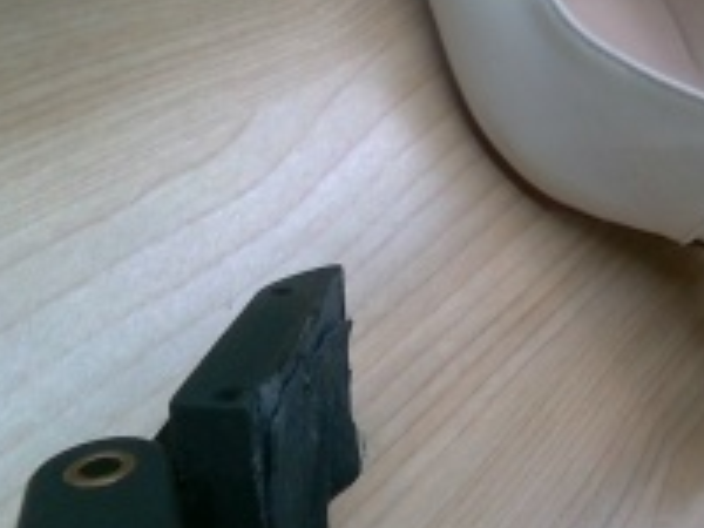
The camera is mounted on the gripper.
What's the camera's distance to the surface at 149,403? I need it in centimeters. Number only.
14.4
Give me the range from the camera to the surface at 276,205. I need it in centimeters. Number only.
16.5
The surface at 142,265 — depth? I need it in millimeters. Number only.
153
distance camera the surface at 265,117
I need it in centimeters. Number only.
17.2
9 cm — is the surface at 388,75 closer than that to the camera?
Nope
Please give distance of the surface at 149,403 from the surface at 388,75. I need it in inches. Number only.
3.7
